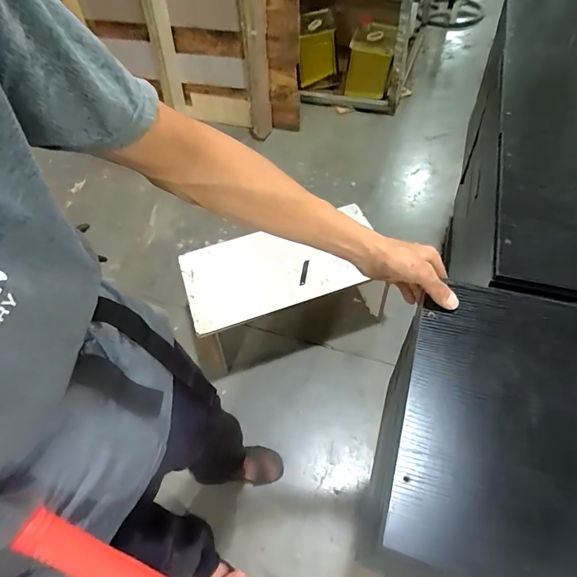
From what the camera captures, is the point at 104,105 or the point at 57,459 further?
the point at 57,459

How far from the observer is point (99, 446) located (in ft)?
1.28

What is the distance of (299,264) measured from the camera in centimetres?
127.8

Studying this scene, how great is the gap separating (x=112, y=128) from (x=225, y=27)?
2.28 metres

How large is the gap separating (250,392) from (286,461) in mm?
255

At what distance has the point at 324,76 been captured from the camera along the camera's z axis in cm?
260.8

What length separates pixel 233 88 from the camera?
237.9 centimetres

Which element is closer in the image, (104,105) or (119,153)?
(104,105)

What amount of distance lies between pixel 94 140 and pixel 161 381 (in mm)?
300

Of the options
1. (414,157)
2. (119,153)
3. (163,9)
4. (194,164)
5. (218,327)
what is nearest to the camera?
(119,153)

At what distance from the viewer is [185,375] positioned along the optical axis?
1.823 feet

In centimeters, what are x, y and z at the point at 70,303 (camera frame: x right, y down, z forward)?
(-17.3, 1.2, 31.7)

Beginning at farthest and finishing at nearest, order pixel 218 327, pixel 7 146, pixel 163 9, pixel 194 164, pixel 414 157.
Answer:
pixel 163 9 > pixel 414 157 > pixel 218 327 > pixel 194 164 > pixel 7 146

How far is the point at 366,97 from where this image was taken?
8.342ft

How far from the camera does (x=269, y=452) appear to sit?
126.6cm

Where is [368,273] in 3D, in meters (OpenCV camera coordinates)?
(0.102, -0.019, 0.505)

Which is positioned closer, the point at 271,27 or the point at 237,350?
the point at 237,350

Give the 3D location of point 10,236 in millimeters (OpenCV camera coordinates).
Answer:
(-173, -32, 248)

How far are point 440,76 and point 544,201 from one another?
87.71 inches

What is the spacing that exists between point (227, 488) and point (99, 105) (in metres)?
1.19

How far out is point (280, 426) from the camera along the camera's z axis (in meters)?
1.31

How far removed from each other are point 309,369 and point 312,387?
65 mm

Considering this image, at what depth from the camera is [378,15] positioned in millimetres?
2329
